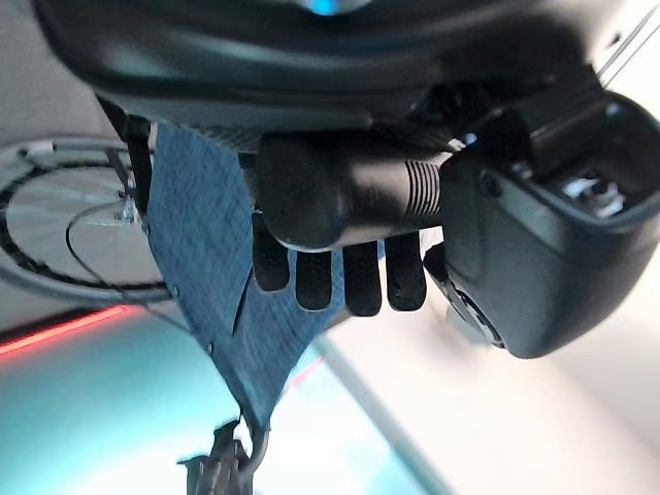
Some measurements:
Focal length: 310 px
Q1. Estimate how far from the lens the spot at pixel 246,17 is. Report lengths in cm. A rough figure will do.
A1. 4 centimeters.

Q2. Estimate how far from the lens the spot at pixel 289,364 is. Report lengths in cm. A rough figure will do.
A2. 31 centimeters.

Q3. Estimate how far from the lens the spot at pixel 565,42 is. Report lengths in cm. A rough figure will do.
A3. 5 centimeters.

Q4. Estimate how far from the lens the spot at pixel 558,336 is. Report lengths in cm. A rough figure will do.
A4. 7 centimeters.

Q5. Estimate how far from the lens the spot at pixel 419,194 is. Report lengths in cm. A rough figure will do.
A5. 9 centimeters.

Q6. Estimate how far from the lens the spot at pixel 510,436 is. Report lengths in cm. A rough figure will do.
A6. 122 centimeters.

